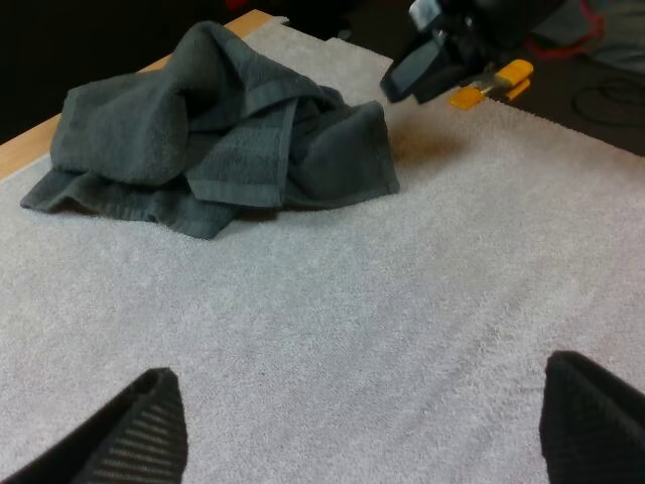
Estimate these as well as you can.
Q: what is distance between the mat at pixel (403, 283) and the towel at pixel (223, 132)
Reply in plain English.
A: The mat at pixel (403, 283) and the towel at pixel (223, 132) sit about 8.6 inches from each other.
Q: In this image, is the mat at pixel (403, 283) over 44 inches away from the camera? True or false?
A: false
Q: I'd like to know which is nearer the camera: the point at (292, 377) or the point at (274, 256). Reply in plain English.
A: The point at (292, 377) and the point at (274, 256) differ in depth, and the closer of them is the point at (292, 377).
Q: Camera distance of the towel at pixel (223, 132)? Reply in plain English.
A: The towel at pixel (223, 132) lies at roughly 22.2 inches from the camera.
